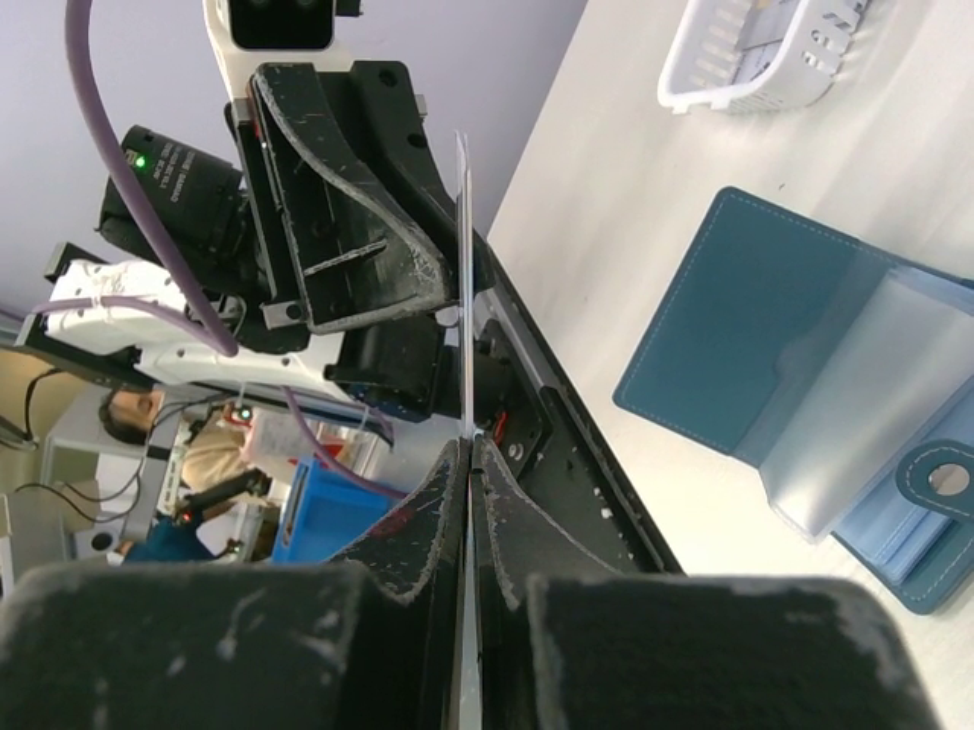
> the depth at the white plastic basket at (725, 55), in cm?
35.4 cm
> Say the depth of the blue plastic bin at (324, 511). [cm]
75.3 cm
